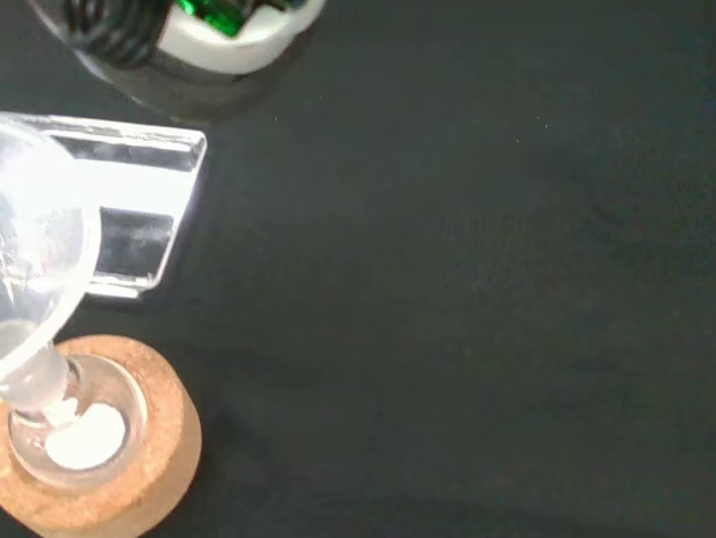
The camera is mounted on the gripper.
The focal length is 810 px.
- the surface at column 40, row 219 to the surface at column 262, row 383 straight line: 14.6 centimetres
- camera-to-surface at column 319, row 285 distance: 38.9 centimetres
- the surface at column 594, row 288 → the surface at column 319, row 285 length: 12.9 centimetres
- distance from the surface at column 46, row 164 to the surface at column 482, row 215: 22.8 centimetres
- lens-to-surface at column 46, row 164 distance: 23.6 centimetres
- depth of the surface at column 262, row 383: 36.2 centimetres
